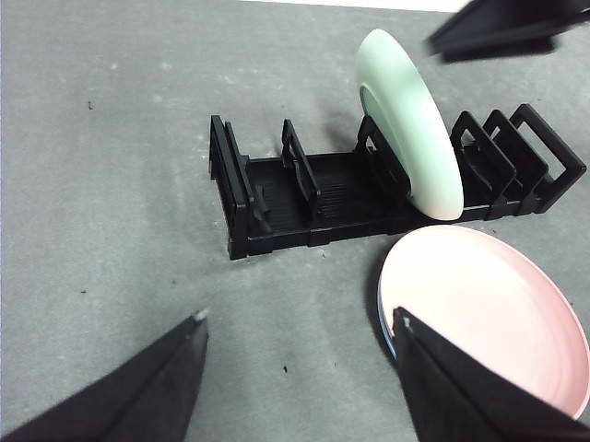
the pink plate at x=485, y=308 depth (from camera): 41.2 cm
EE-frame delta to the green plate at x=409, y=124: right: 8.6 cm; up: 2.6 cm; forward: 24.2 cm
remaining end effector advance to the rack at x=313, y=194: 26.5 cm
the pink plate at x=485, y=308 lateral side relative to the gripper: right
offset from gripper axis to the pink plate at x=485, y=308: right: 17.8 cm; down: 15.4 cm
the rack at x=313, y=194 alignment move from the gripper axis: right: 1.0 cm; down: 4.1 cm
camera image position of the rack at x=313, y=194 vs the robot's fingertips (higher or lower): higher
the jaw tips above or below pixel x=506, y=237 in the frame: below
